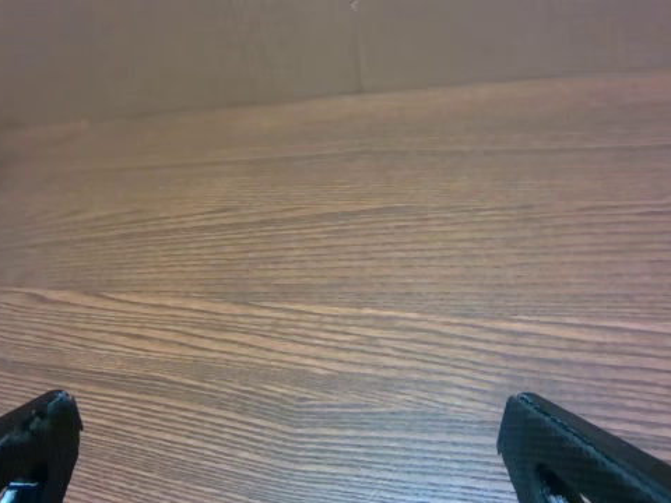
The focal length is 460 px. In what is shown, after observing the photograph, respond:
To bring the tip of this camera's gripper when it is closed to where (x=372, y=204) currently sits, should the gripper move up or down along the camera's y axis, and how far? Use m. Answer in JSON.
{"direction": "up", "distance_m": 0.076}

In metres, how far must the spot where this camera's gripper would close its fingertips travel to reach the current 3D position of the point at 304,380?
0.190

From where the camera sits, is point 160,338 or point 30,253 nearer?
point 160,338

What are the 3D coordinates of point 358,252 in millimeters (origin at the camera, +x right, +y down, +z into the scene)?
(17, 1, 363)

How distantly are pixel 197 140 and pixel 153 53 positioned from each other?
156 millimetres

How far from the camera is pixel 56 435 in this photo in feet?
0.268

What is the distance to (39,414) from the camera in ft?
0.249

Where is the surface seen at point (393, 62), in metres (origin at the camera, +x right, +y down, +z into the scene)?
(0.070, -0.234, 0.568)

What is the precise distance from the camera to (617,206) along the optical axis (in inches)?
14.41

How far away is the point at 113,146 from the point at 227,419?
484 mm

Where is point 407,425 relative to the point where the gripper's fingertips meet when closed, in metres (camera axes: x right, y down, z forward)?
(0.048, 0.060, 0.156)

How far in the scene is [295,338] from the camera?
12.01 inches

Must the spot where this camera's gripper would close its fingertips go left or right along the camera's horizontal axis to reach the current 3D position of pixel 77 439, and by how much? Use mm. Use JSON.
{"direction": "left", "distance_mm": 45}

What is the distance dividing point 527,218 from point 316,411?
0.737 ft

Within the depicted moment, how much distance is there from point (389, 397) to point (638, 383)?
130 mm

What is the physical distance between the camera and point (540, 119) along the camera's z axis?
0.482 metres

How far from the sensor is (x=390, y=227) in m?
0.381

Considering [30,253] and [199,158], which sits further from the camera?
[199,158]

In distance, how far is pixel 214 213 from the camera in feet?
1.427

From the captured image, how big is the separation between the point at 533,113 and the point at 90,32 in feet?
1.905

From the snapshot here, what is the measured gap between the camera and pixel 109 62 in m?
0.622

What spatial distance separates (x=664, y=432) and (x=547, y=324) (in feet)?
0.249

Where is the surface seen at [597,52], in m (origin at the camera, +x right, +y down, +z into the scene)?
(0.289, -0.221, 0.531)

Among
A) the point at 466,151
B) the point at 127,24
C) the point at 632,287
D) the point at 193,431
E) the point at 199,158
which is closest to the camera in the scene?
the point at 193,431

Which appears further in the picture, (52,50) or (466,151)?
(52,50)

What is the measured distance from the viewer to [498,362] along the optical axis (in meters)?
0.273

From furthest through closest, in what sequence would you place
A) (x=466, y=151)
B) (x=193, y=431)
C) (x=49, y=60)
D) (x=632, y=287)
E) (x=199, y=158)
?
(x=49, y=60) > (x=199, y=158) > (x=466, y=151) > (x=632, y=287) > (x=193, y=431)
